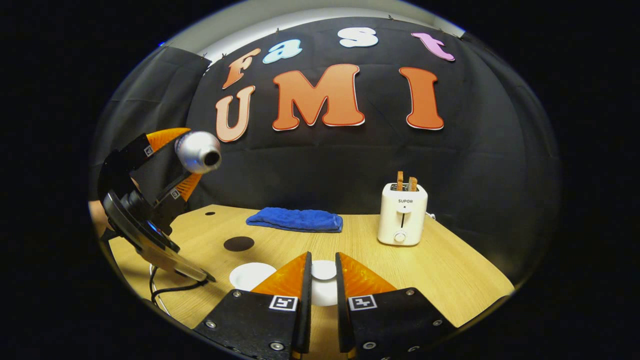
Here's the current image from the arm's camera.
Which has the lower depth value, the white toaster seen at 402,214 or the folded blue cloth seen at 294,219?
Answer: Of the white toaster seen at 402,214 and the folded blue cloth seen at 294,219, nearest the camera position is the white toaster.
What depth would a depth sensor at the camera report for the dark round coaster seen at 238,243? Answer in cm.
Answer: The dark round coaster seen at 238,243 is at a depth of 40.0 centimetres.
Give me the range from the camera to pixel 392,131. Answer in cm.
Answer: Pixel 392,131 lies at roughly 48.5 centimetres from the camera.
So is pixel 387,174 further from the camera than 100 centimetres, would you say? Return a boolean.
Answer: false
